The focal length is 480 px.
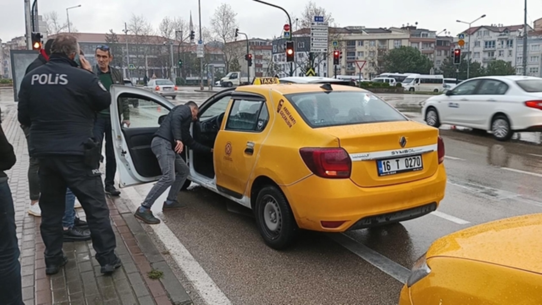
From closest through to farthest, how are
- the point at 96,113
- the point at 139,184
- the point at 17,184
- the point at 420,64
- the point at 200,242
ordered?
the point at 96,113, the point at 200,242, the point at 139,184, the point at 17,184, the point at 420,64

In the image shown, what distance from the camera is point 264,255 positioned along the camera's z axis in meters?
4.62

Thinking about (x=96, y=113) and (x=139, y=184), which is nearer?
(x=96, y=113)

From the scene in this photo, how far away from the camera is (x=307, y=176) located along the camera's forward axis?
416 cm

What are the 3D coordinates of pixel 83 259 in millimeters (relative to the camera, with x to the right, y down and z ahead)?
(-1726, 985, 4402)

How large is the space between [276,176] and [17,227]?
3059 mm

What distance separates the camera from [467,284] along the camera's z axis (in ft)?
6.79

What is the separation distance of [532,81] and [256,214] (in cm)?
979

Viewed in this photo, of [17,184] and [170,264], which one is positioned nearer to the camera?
[170,264]

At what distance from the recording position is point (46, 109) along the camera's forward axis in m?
3.71

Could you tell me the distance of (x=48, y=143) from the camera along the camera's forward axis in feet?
12.3

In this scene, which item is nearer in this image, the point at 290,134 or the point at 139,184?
the point at 290,134

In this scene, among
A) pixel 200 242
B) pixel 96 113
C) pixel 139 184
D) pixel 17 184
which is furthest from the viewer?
pixel 17 184

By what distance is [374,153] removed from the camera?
4199 millimetres

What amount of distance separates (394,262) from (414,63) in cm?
7903

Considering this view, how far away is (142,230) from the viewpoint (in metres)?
5.27

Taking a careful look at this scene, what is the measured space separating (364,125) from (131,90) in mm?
2971

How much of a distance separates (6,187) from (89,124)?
1.08 meters

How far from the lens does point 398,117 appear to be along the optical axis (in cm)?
498

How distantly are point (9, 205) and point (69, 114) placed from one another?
3.32 ft

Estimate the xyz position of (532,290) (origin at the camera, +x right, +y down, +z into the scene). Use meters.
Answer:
(1.00, 0.53, 1.84)

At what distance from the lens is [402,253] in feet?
15.2

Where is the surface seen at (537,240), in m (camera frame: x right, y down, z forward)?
(1.22, 0.41, 2.20)
